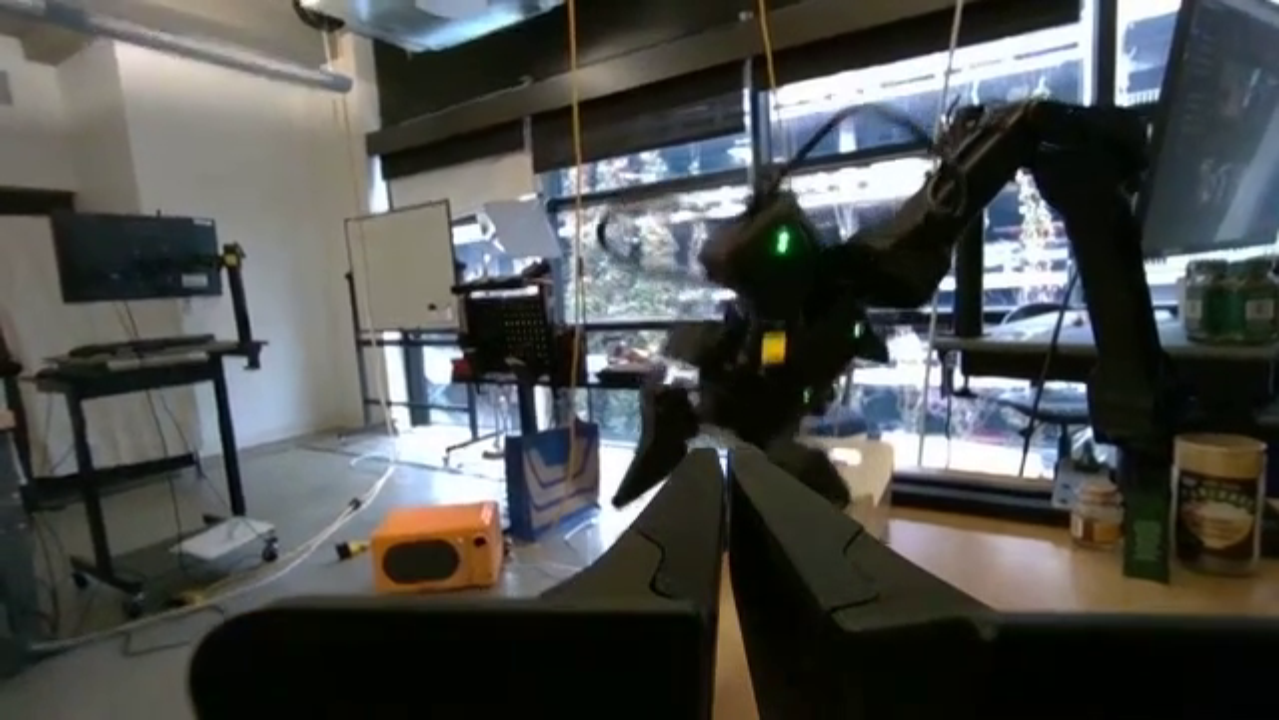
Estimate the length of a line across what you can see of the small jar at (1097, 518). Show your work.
Real size ~ 6.4 cm
Edge pixels: (1097, 481), (1097, 549)
Apparent size = 549 - 481 = 68 px
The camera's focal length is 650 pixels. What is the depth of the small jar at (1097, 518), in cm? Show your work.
Distance from the camera = focal length * real size / apparent size = 650 * 6.4 / 68 = 61.2 cm
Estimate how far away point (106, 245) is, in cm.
242.5
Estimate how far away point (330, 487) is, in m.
3.886
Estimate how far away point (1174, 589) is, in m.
0.525
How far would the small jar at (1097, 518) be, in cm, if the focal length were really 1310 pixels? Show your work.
Distance from the camera = focal length * real size / apparent size = 1310 * 6.4 / 68 = 123.3 cm
